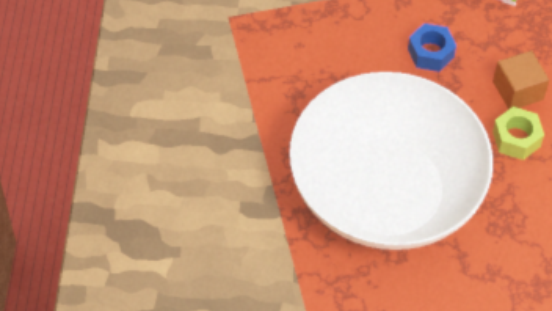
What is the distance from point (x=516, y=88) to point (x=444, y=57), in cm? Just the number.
6.3

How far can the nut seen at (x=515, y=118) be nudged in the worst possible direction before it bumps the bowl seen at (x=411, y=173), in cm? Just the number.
3.0

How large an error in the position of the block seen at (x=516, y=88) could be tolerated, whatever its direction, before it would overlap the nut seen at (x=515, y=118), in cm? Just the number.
0.6

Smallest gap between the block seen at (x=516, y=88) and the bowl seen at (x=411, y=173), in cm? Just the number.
5.1

